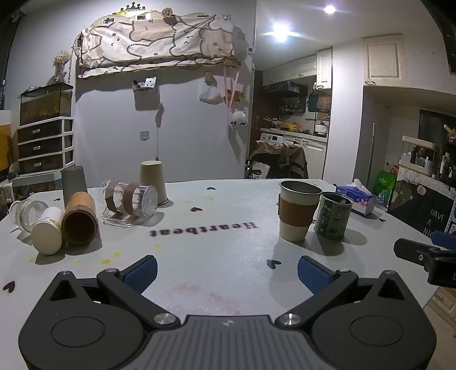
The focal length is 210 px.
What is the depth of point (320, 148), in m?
2.08
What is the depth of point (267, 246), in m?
0.37
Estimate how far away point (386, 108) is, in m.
1.49
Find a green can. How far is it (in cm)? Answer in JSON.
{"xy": [333, 216], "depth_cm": 38.7}
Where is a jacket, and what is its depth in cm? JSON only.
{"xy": [281, 159], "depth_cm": 141.2}
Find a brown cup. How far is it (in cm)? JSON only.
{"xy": [80, 219], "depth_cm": 33.7}
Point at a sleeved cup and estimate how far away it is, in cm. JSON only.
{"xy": [298, 213], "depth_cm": 36.4}
